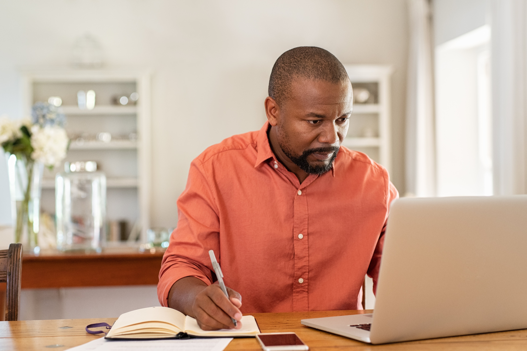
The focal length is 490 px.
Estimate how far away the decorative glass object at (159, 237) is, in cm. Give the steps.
Edge pixels: (146, 232), (172, 232)
Actual size ~ 11.6 cm
Size in the image = 172 - 146 = 26 px
Distance from the camera = focal length * actual size / size in the image = 490 * 11.6 / 26 = 218.6 cm
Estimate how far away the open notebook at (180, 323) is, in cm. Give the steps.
Edge pixels: (113, 324), (255, 321)
Actual size ~ 25.9 cm
Size in the image = sqrt((255 - 113)**2 + (324 - 321)**2) = 142 px
Distance from the camera = focal length * actual size / size in the image = 490 * 25.9 / 142 = 89.4 cm
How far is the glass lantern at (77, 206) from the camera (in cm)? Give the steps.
Edge pixels: (80, 161), (80, 250)
Actual size ~ 39.3 cm
Size in the image = 250 - 161 = 89 px
Distance from the camera = focal length * actual size / size in the image = 490 * 39.3 / 89 = 216.4 cm
